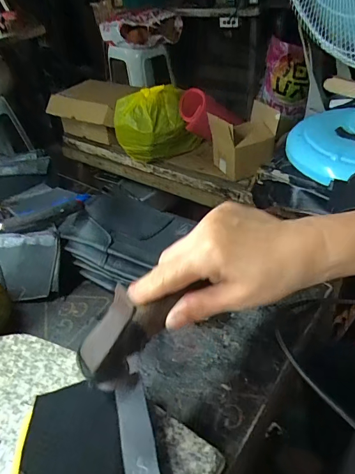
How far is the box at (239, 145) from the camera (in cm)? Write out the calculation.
Edge pixels: (254, 100), (254, 174)
Physical span: about 21.4 cm
Span in the image = 174 - 100 = 74 px
Focal length: about 360 px
Depth = focal length * physical span / span in the image = 360 * 21.4 / 74 = 104.1 cm
